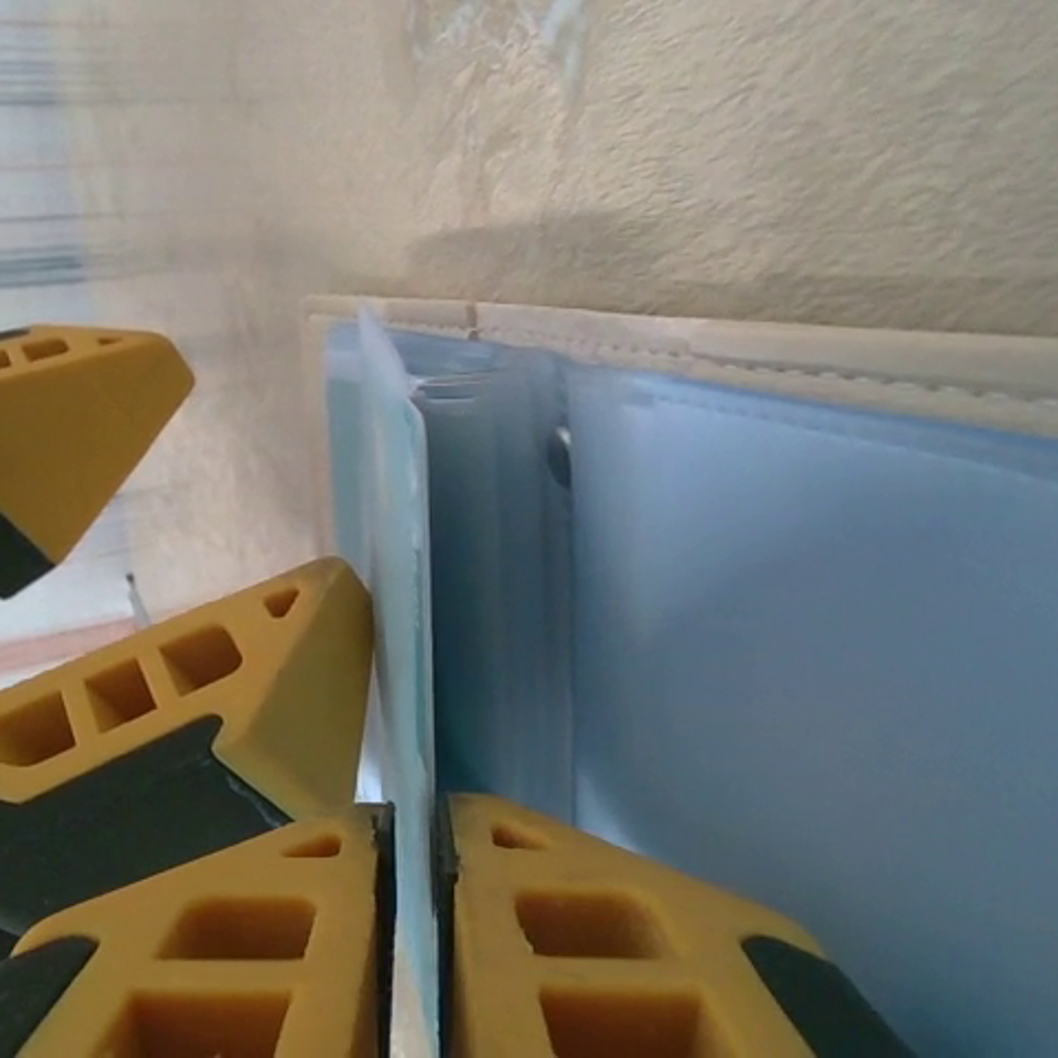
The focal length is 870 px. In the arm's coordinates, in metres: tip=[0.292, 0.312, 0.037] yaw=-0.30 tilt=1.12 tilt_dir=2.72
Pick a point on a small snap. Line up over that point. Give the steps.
Small snap: at (563, 457)
Spot straight below the gripper: (600, 776)
Gap right in the image ≈ -0.009 m
Gap up in the image ≈ 0.037 m
Image right, in the arm's axes = (cos(yaw), sin(yaw)) = (cos(-0.30), sin(-0.30)) = (0.955, -0.296)
Image up, in the arm's axes = (-sin(yaw), cos(yaw)) = (0.296, 0.955)
Move = gap right * image right + gap up * image up = -0.009 * (0.955, -0.296) + 0.037 * (0.296, 0.955) = (0.002, 0.038) m
Target = tip + move = (0.292, 0.312) + (0.002, 0.038) = (0.294, 0.350) m
Length of the move = sqrt(0.002^2 + 0.038^2) = 0.038 m
Lined up to begin with (within 0.02 m)? 0.038 >= 0.02, so no
